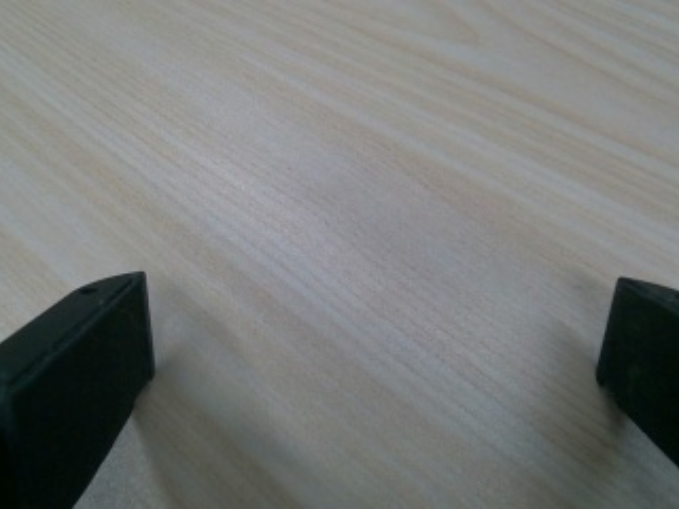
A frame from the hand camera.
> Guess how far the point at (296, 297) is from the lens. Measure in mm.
104 mm, roughly.
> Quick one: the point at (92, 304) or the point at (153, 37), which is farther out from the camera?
That's the point at (153, 37).
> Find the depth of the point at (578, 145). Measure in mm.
I'd say 125 mm.
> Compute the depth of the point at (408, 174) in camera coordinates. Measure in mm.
Close to 120 mm.
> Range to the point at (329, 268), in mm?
It's roughly 107 mm from the lens.
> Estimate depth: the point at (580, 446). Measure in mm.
Its depth is about 91 mm.
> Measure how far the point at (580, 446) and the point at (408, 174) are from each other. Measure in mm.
~71 mm
